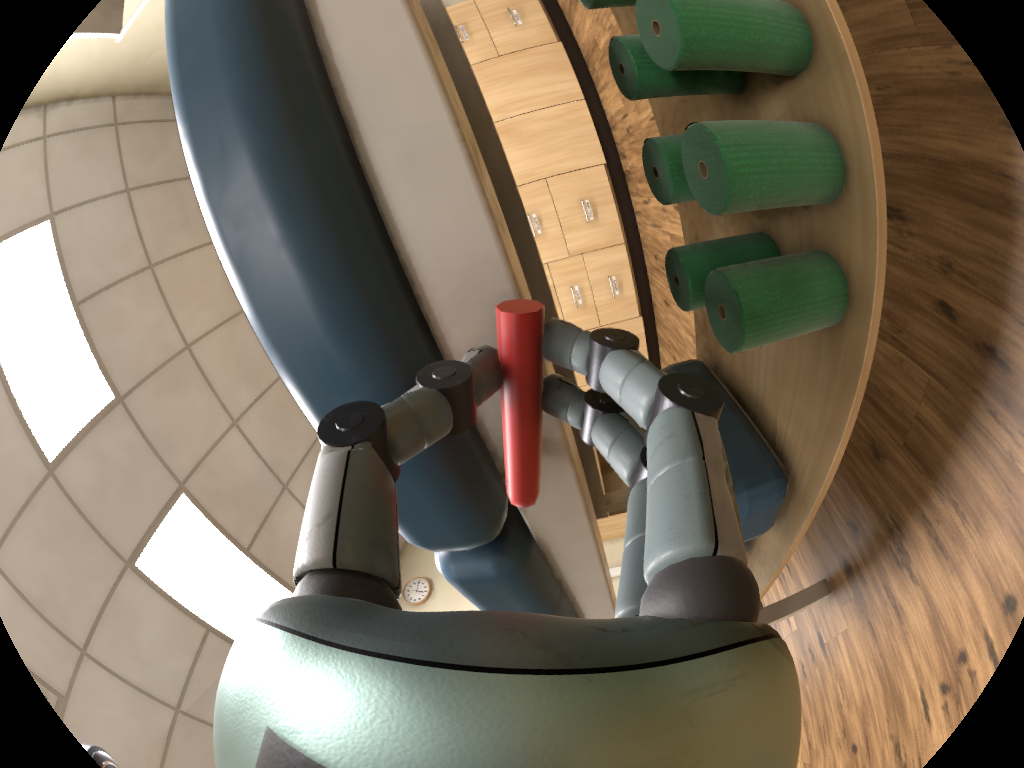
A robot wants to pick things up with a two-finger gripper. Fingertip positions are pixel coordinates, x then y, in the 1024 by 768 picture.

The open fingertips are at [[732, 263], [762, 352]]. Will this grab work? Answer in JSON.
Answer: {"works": true}

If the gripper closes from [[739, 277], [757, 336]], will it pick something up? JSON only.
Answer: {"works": false, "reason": "too_narrow"}

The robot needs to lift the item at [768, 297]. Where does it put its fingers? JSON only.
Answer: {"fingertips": [[736, 259], [759, 352]]}

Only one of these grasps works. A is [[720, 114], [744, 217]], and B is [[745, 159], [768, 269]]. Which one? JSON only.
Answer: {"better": "A", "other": "finger_hits_object"}

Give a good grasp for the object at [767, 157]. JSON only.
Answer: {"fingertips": [[720, 114], [743, 217]]}

